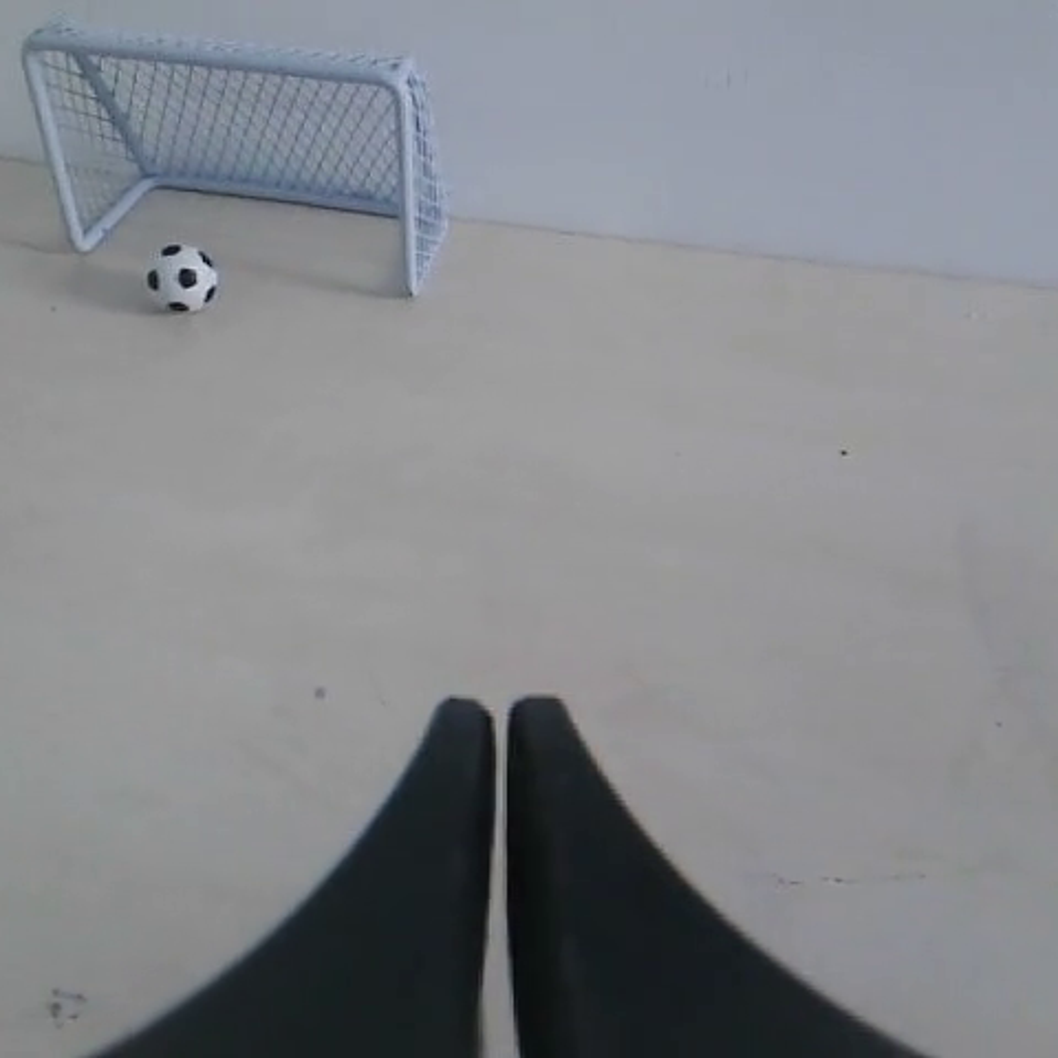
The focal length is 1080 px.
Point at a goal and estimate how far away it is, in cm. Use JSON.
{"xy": [236, 135], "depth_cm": 63.9}
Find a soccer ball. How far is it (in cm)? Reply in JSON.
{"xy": [181, 278], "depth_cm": 57.3}
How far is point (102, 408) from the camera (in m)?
0.52
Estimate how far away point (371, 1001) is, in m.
0.06
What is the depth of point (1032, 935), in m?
0.35
